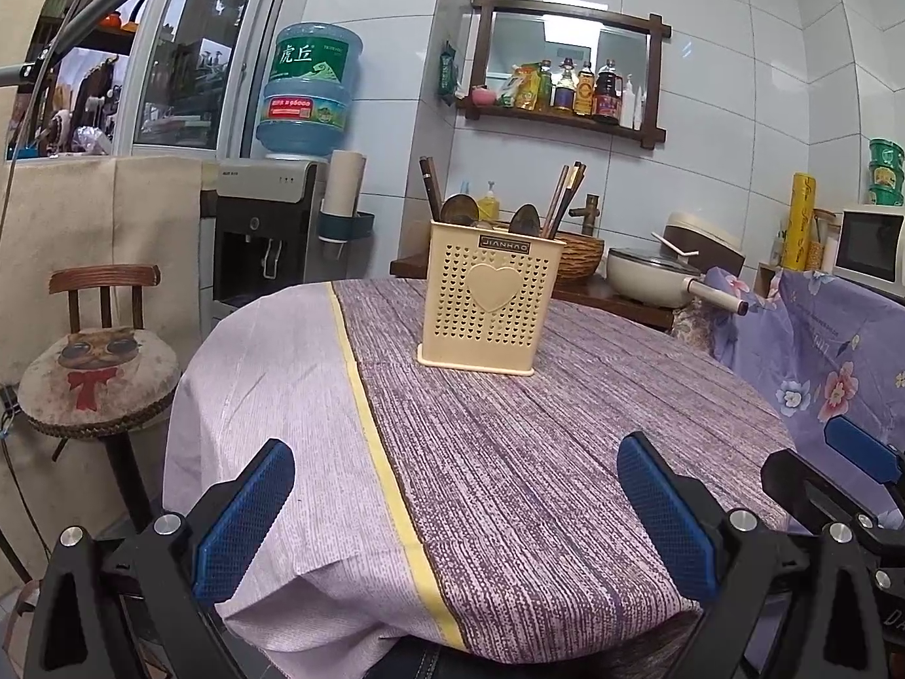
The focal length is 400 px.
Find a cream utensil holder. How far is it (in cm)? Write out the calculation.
Position in the image: (490, 304)
Endpoints: (427, 293), (547, 309)
Size in the image = sqrt((547 - 427)^2 + (309 - 293)^2) = 121 px
Actual size ≈ 13.0 cm
Depth = focal length * actual size / size in the image = 400 * 13.0 / 121 = 43.0 cm
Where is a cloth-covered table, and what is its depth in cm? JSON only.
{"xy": [518, 440], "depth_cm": 31.6}
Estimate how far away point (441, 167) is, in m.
1.36
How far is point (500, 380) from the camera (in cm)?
42.6
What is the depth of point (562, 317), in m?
0.73
